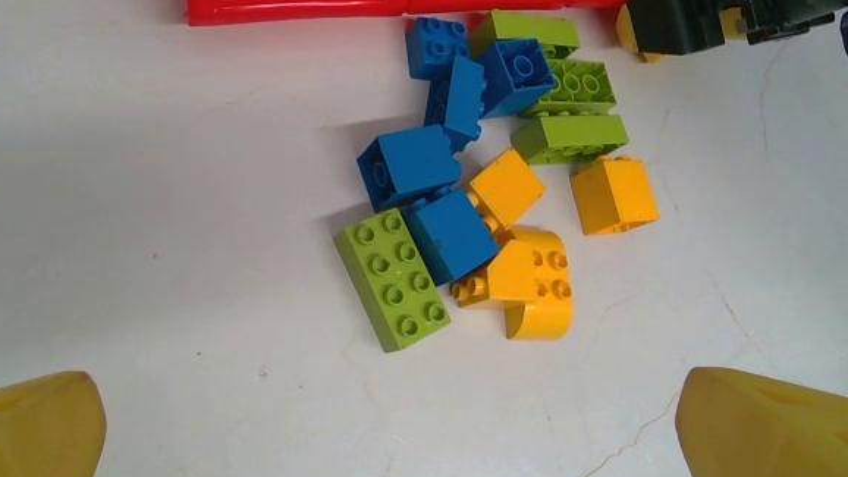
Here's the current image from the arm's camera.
I need to center on the green lego at pixel (x=556, y=33). Shift left or right? -> Right
Need the left-right offset of the blue brick at pixel (x=405, y=165) wrt the fingertips. Measure in centimetres. Round it. -> Right: 1 cm
How far from the camera would you say the green lego at pixel (x=556, y=33) is (centimetres)? Round it. -> Around 36 cm
Along the direction of approach, how far does the blue brick at pixel (x=405, y=165) lie ahead of the tips (centimetres)? Round it. -> Around 19 cm
Report the depth value at the green brick at pixel (x=376, y=248). Measure in centimetres. Round it. -> Around 28 cm
